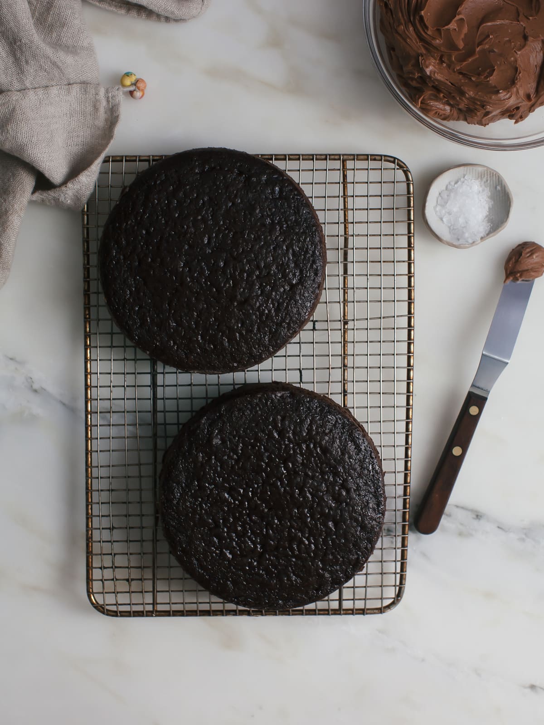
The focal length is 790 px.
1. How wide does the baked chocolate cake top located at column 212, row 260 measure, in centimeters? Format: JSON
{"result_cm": 14.2}
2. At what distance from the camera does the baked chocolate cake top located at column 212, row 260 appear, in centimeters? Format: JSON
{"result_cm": 50.1}
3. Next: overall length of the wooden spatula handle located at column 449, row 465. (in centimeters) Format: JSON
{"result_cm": 10.2}
